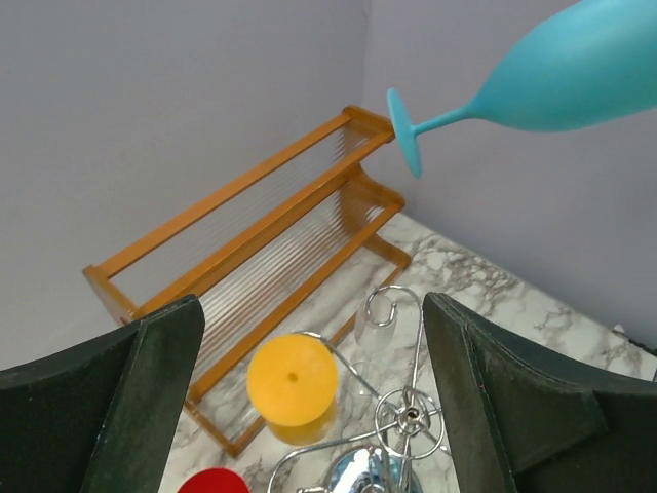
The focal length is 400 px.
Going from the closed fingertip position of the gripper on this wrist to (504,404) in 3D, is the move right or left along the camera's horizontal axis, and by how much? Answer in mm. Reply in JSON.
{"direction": "right", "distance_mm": 43}

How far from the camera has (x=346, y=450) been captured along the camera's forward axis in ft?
1.983

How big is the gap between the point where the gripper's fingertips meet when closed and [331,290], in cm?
66.4

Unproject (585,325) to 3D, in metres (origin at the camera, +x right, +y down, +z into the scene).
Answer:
(0.490, 0.141, 0.770)

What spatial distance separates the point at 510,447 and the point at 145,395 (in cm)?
8.6

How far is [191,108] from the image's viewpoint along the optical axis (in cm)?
59.0

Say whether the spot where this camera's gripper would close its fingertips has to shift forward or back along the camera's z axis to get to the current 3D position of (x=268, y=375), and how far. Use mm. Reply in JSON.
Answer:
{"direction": "forward", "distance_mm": 187}

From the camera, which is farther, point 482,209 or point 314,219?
point 314,219

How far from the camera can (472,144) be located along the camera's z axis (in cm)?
79.3

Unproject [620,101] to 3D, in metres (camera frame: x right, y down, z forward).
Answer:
(0.178, -0.093, 0.246)

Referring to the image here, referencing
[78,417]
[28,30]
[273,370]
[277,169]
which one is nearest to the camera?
[78,417]

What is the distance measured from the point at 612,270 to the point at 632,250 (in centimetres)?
5.8

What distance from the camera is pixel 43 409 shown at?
66 millimetres

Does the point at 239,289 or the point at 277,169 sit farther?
the point at 239,289

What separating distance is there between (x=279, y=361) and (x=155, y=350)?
245 mm

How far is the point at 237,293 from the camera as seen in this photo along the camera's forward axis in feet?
2.557

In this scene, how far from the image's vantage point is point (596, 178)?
672mm

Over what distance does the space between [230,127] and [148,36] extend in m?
0.193

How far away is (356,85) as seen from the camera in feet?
2.872

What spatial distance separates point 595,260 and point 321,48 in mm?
647

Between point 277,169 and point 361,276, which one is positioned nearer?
point 277,169

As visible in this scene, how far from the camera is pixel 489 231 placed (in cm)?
88.0

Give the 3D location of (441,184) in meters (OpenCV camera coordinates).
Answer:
(0.245, -0.151, 0.897)

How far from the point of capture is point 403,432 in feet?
1.048

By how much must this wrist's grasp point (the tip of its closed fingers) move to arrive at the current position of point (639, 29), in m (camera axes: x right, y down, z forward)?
(0.182, -0.145, 0.078)

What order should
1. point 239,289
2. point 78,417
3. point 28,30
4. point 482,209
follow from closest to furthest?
point 78,417, point 28,30, point 239,289, point 482,209

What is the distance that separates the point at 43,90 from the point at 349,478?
614mm
